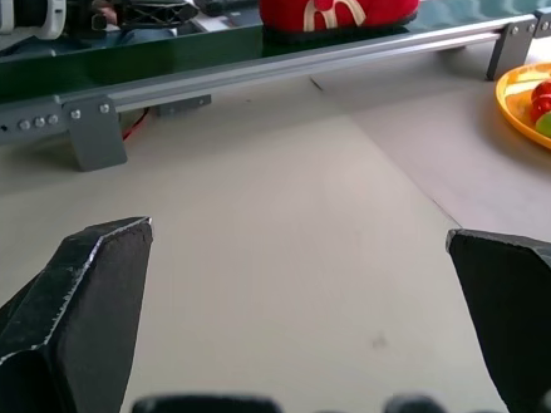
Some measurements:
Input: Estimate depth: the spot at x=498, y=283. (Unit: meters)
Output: About 0.086 m.
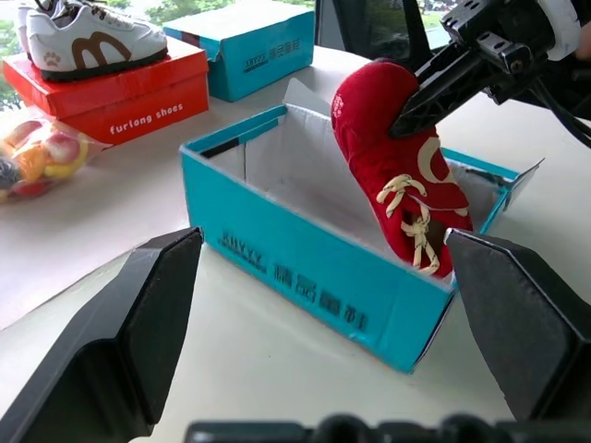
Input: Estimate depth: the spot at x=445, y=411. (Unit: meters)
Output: About 0.223 m.
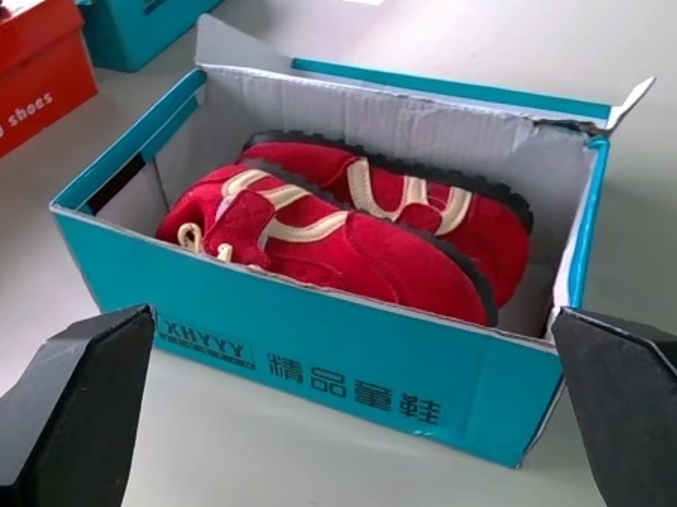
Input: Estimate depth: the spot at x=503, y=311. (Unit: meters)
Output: About 0.291 m.
